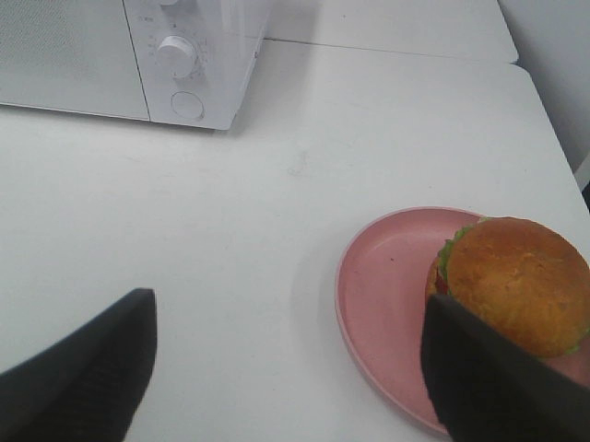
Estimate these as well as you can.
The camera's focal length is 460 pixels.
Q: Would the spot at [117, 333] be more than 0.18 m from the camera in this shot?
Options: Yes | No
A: No
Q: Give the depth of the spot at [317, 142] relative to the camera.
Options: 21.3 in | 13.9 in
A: 21.3 in
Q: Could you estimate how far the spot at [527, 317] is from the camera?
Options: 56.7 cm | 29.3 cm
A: 29.3 cm
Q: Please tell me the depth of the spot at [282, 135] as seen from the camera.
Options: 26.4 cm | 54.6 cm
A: 54.6 cm
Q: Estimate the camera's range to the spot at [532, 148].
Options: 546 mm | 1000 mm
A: 546 mm
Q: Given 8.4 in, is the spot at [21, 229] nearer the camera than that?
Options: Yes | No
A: No
